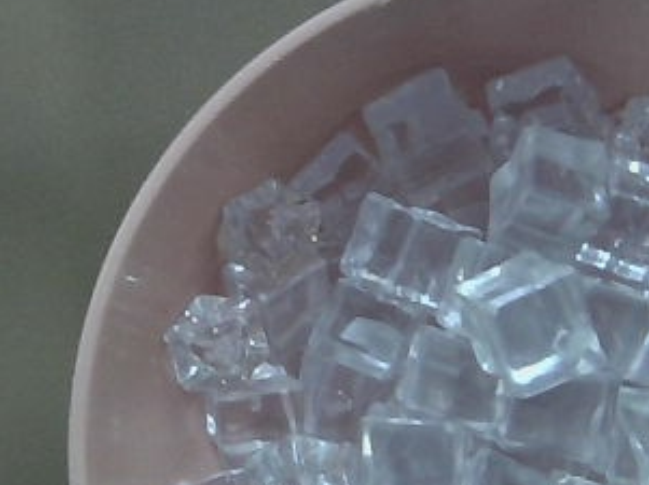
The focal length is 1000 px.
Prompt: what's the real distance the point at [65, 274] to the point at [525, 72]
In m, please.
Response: 0.144

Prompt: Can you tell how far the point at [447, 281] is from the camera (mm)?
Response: 243

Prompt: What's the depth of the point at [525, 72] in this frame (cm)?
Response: 25.1

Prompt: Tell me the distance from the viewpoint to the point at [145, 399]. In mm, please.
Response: 231

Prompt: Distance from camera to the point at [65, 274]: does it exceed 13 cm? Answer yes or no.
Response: Yes

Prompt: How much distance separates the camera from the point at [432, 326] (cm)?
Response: 24.4

